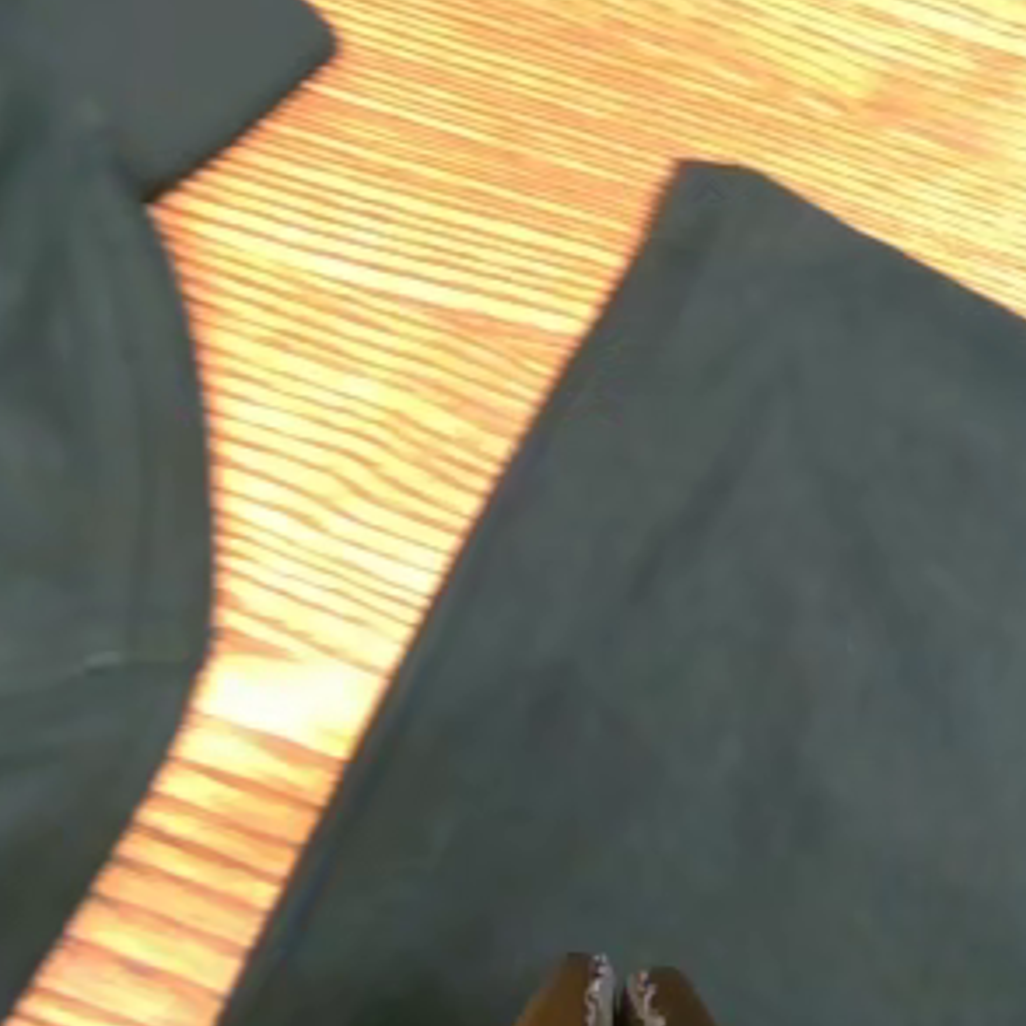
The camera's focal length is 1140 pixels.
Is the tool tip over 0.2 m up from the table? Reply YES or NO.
NO.
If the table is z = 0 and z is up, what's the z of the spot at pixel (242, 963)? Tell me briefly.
It's 0.000 m up.
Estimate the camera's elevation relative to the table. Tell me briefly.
The camera is at 0.211 m.
